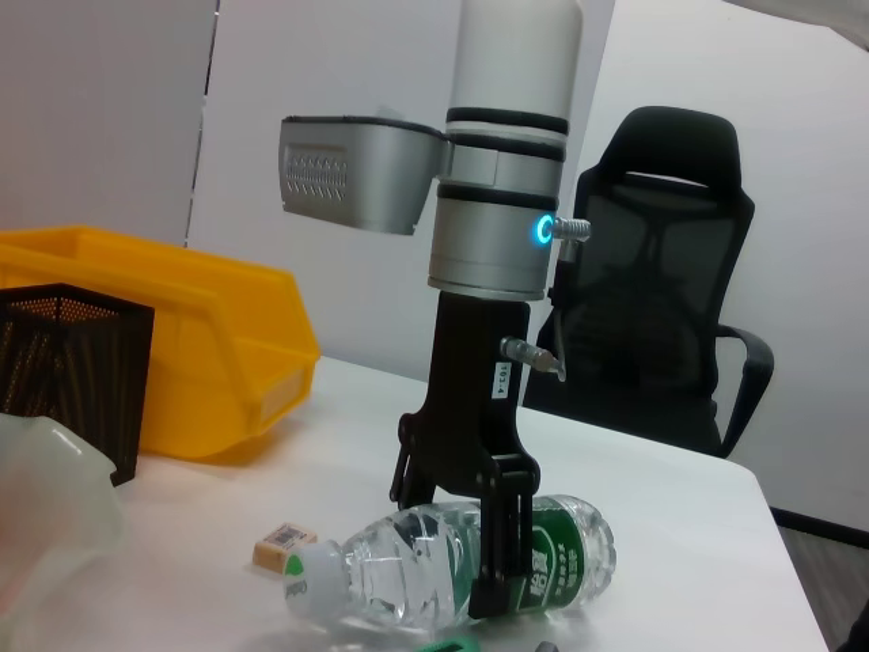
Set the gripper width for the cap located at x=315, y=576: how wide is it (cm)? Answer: My estimate is 2.9 cm.
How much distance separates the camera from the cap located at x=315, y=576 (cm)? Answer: About 37.2 cm.
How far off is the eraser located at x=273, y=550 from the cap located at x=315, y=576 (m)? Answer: 0.069 m or so.
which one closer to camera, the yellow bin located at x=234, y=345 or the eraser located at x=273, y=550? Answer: The eraser is nearer.
